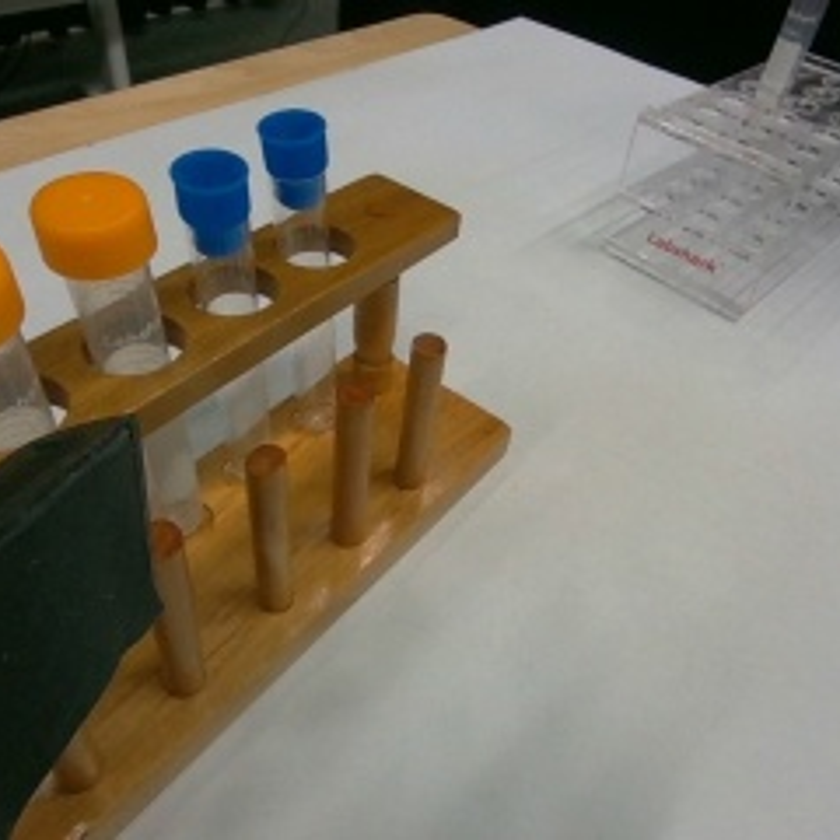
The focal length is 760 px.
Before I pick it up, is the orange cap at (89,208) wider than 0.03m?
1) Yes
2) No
2

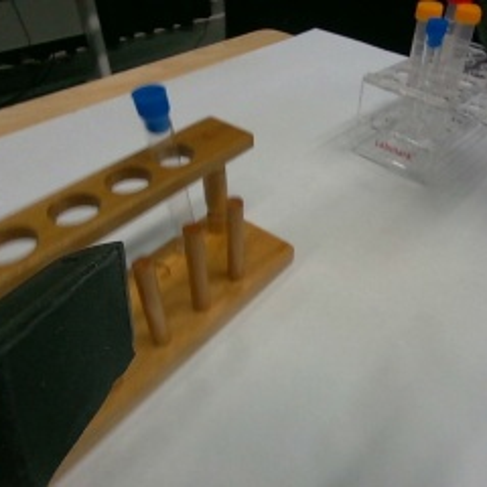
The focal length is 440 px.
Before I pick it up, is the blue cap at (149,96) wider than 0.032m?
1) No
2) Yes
1

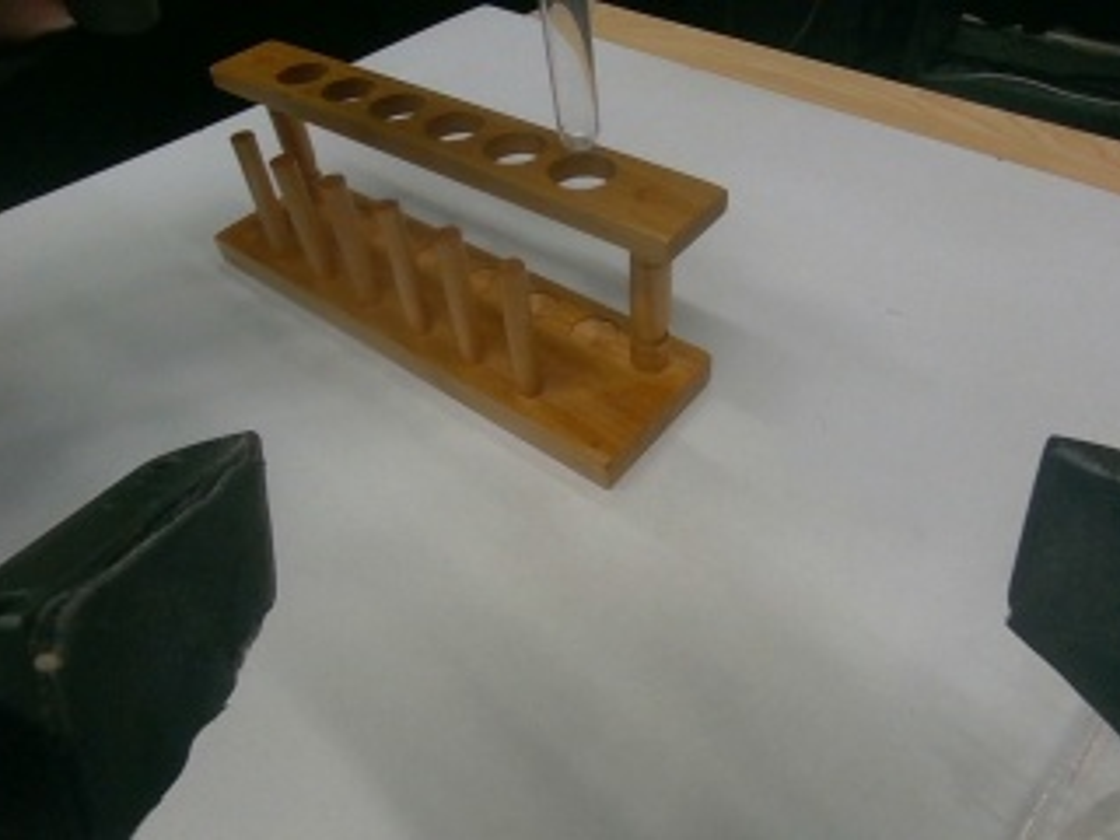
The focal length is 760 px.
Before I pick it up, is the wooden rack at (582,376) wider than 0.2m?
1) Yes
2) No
2

